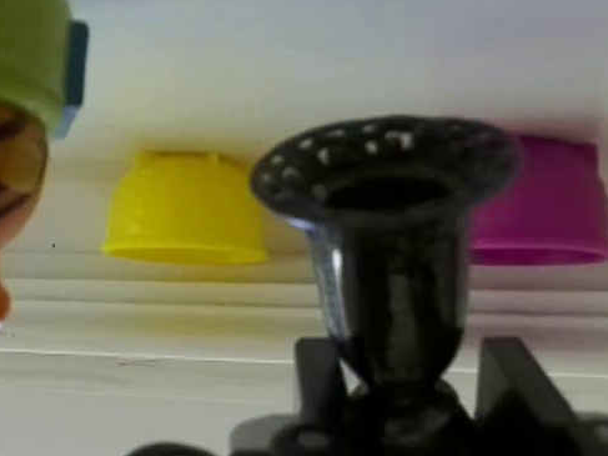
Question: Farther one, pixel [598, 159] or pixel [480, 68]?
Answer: It's pixel [598, 159].

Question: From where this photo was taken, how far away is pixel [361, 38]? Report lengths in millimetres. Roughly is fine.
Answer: Roughly 200 millimetres.

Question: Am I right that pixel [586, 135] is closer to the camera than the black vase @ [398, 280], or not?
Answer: No.

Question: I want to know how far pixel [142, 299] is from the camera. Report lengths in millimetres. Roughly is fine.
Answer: About 350 millimetres.

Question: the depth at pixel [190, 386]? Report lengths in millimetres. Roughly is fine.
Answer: It's 419 millimetres away.

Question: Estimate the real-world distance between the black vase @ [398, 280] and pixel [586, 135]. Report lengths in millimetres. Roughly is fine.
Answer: approx 135 millimetres

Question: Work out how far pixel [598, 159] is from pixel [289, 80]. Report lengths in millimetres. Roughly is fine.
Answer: Roughly 128 millimetres in a straight line.

